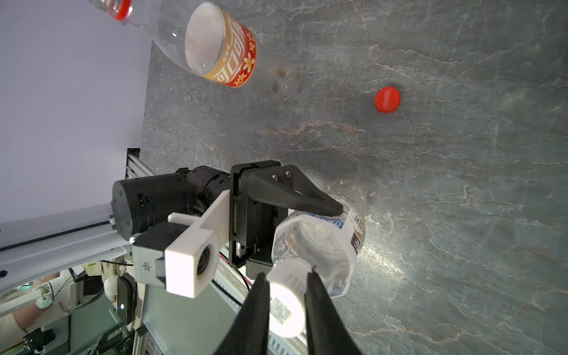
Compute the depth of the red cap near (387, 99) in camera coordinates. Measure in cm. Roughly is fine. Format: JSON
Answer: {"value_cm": 25}
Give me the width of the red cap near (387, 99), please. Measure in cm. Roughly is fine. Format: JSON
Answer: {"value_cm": 3}
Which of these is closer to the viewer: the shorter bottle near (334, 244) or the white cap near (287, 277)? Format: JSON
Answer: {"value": "white cap"}
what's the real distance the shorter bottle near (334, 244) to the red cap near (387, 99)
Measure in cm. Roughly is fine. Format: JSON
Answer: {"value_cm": 20}
